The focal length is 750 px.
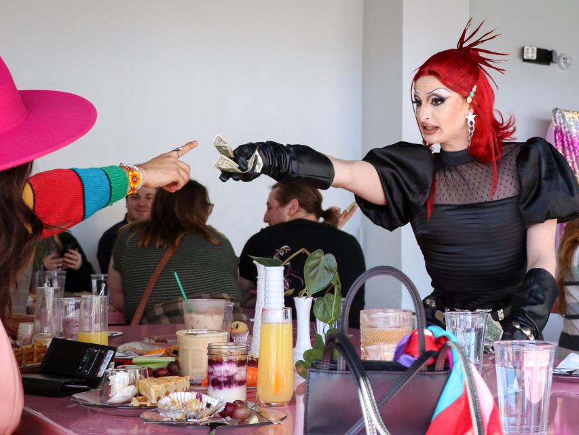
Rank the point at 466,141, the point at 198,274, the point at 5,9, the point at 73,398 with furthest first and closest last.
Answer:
1. the point at 5,9
2. the point at 198,274
3. the point at 466,141
4. the point at 73,398

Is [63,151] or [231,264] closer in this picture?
[231,264]

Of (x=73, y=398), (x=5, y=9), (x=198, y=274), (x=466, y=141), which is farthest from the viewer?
(x=5, y=9)

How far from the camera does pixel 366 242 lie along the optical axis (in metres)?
5.02

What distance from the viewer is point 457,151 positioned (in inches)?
81.0

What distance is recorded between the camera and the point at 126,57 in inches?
180

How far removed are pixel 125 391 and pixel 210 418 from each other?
0.19m

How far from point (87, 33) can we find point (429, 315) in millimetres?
3144

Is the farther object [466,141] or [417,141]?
[417,141]

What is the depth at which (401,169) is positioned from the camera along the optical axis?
2.02m

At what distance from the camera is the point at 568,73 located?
5810mm

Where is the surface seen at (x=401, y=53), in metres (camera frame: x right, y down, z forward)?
(0.70, -1.02, 4.70)

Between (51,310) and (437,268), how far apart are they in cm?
108

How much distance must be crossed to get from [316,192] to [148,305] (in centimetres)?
103

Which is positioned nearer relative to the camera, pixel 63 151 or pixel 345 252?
pixel 345 252

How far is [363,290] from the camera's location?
3.72 meters

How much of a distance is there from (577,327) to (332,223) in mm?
1251

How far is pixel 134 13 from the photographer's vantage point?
459 cm

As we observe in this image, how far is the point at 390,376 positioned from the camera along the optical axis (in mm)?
929

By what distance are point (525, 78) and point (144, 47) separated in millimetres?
2800

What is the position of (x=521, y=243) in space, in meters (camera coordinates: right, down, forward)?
(0.63, 0.07, 2.05)

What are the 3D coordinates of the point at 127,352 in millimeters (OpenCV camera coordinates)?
(-399, 333, 1846)

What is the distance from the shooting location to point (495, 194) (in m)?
2.02
